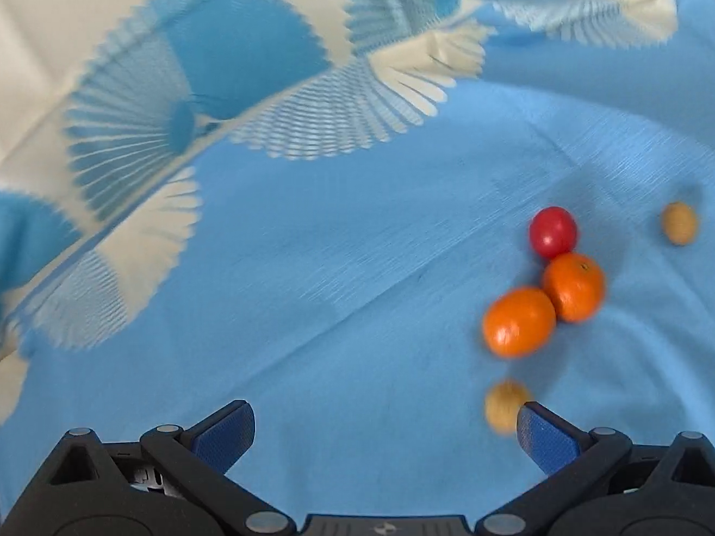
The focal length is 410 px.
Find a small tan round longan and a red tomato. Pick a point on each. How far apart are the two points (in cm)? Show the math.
Small tan round longan: at (503, 401), depth: about 19.0 cm
Red tomato: at (552, 227), depth: about 21.4 cm
Gap in the image plane: about 9.9 cm
Depth gap = 21.4 - 19.0 = 2.4 cm
Straight-line distance = sqrt(gap in the image plane^2 + depth gap^2) = sqrt(9.9^2 + 2.4^2) = 10.2 cm
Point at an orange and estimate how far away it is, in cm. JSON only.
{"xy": [573, 281], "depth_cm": 20.0}
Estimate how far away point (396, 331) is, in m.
0.236
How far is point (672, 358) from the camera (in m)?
0.188
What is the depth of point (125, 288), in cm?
30.6
